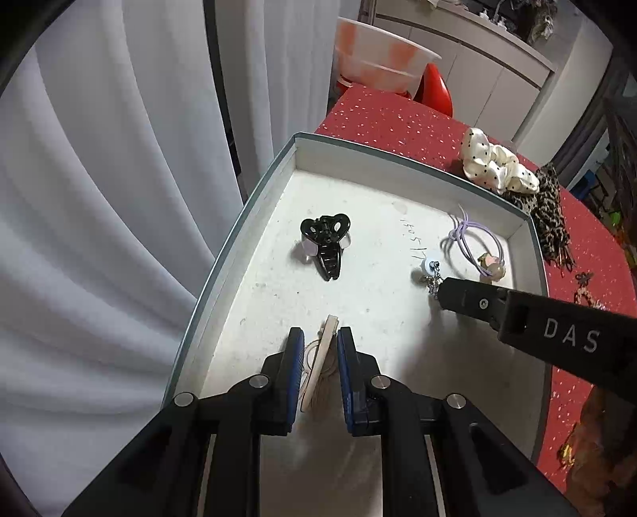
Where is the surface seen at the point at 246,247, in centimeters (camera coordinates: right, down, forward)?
(-4.3, -1.4, 13.9)

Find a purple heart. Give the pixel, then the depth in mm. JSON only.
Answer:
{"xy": [326, 242], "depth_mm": 134}

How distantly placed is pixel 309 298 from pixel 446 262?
10.0 cm

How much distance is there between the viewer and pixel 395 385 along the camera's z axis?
7.5 centimetres

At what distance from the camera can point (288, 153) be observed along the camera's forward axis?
15.8 centimetres

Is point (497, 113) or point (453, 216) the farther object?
point (497, 113)

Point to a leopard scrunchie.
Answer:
[551, 214]

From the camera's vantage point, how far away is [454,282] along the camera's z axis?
128 mm

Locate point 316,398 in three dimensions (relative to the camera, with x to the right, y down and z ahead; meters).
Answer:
(-0.002, 0.067, 0.117)

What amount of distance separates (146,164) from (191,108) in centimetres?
9.4

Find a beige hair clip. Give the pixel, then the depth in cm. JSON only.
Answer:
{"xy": [323, 354], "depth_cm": 12.6}

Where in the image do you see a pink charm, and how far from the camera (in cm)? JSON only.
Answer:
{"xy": [474, 247], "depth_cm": 16.8}

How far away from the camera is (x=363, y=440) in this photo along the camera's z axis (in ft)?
0.35

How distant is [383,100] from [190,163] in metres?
0.28

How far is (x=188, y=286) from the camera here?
1.231 feet

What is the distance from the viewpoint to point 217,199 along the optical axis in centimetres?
37.1

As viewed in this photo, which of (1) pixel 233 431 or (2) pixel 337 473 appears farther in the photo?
(2) pixel 337 473

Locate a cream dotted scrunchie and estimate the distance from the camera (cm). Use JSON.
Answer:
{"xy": [498, 162], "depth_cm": 18.5}

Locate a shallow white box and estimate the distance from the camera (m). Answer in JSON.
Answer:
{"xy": [258, 193], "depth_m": 0.137}

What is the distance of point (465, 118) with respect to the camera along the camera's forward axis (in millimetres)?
1164

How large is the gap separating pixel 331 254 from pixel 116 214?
0.20 m

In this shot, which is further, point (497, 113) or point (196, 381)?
point (497, 113)

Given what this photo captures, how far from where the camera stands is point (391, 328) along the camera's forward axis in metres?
0.14
